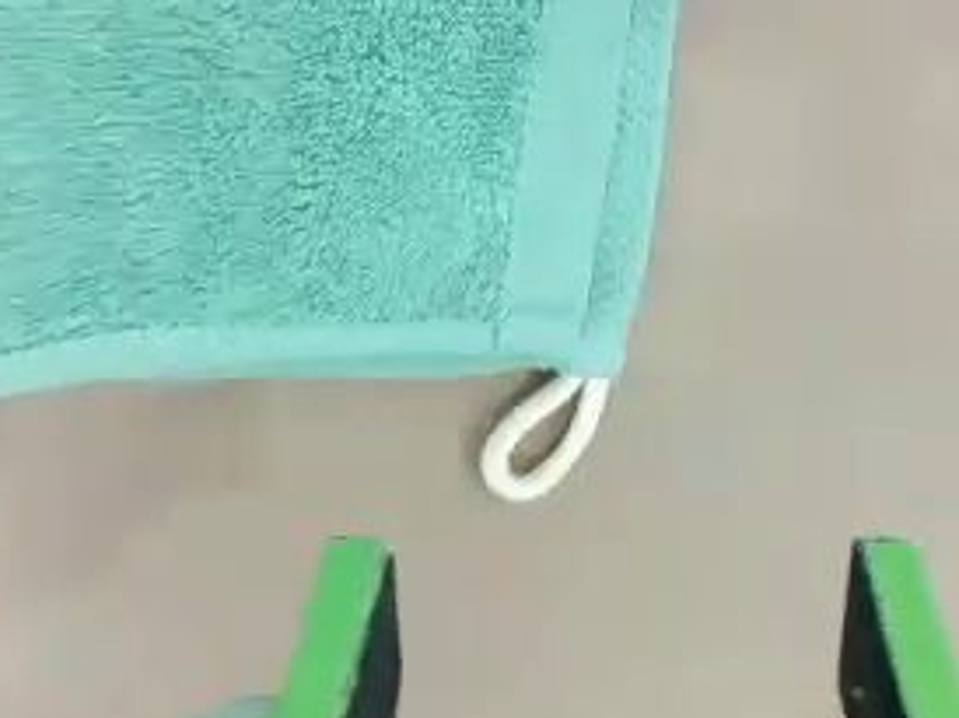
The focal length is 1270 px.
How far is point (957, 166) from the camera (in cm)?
26.0
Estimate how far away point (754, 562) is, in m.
0.285
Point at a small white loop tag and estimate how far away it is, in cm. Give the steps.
Location: (512, 485)
Opposite edges: (494, 494), (590, 379)
Size in pixels = √((590 - 494)² + (494 - 379)²) = 150 px
Actual size ≈ 3.0 cm
Distance = focal length × actual size / size in pixels = 1270 × 3.0 / 150 = 25.4 cm
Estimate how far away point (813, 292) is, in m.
0.262
